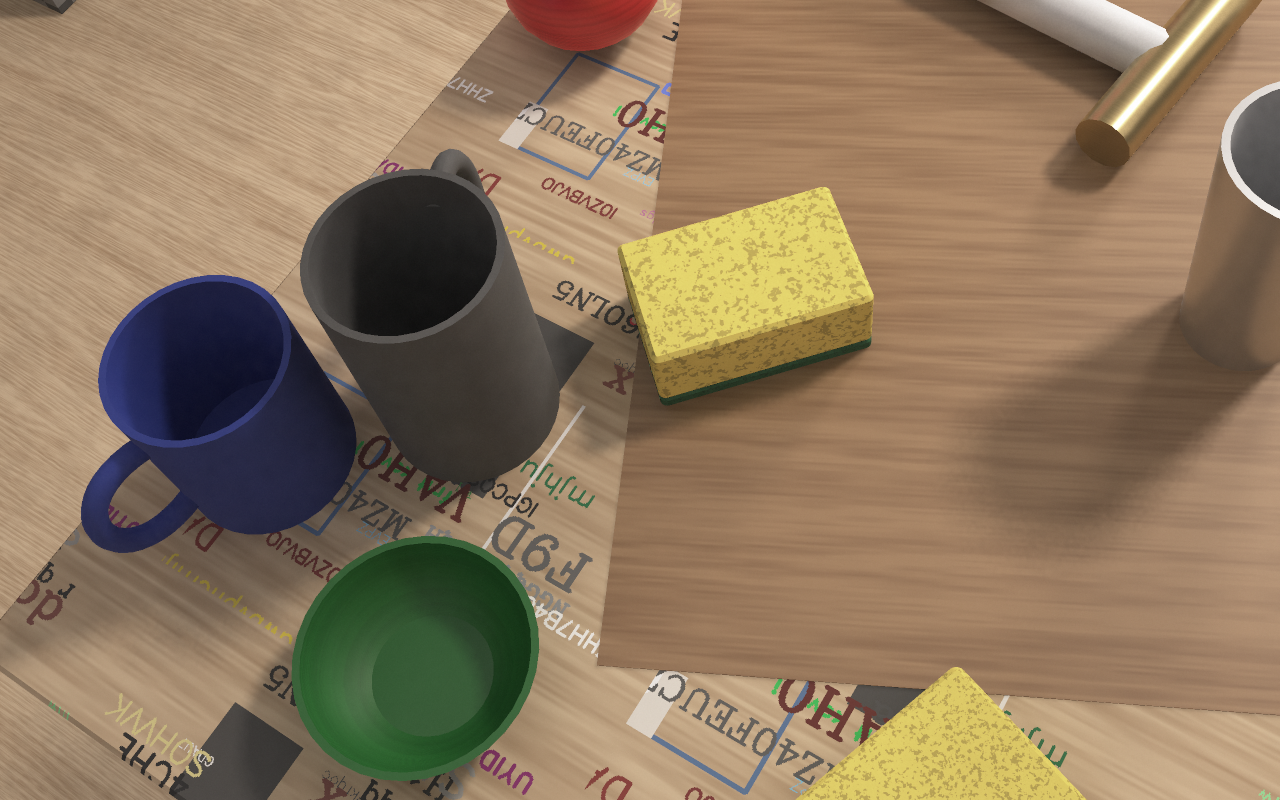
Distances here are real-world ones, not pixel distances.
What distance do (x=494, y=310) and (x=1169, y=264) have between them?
11.56 inches

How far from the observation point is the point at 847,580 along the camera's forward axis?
21.28 inches

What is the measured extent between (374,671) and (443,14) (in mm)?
1341

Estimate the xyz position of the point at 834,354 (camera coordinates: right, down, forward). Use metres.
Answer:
(0.082, -0.019, 0.585)

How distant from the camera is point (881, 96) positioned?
0.651 metres

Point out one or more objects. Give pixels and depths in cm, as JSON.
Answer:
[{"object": "mug", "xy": [200, 389], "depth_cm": 59.5}]

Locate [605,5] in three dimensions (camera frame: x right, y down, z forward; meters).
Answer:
(-0.016, -0.181, 0.637)

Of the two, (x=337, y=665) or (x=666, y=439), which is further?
(x=666, y=439)

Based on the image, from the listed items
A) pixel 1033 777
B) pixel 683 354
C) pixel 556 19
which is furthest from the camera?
pixel 556 19

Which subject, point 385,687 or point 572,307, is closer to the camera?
point 385,687

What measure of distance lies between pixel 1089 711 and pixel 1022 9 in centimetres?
32.6

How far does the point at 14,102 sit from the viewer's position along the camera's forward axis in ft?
5.758

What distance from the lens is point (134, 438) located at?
0.513m

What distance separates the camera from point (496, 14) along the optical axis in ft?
5.667

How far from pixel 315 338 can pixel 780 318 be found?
0.214m

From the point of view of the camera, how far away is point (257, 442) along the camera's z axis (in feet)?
1.717

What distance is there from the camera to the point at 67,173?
1.688 m

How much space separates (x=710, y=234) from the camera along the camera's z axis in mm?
577
